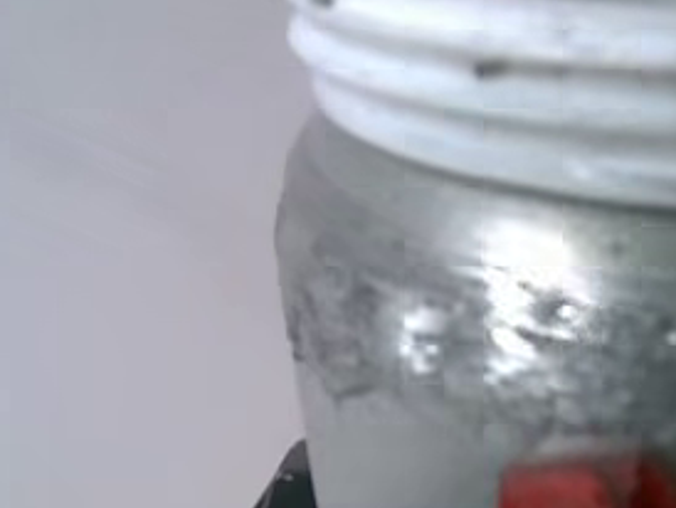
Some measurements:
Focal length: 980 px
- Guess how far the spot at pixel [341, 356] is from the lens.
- Roughly 5.8 centimeters.
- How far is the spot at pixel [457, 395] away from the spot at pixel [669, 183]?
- Approximately 1.6 centimeters.
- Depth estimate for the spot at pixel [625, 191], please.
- Maybe 5.1 centimeters.
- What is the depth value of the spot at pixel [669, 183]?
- About 5.0 centimeters from the camera.
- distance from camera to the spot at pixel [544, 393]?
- It's roughly 5.2 centimeters from the lens.
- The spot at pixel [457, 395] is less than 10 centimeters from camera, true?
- yes
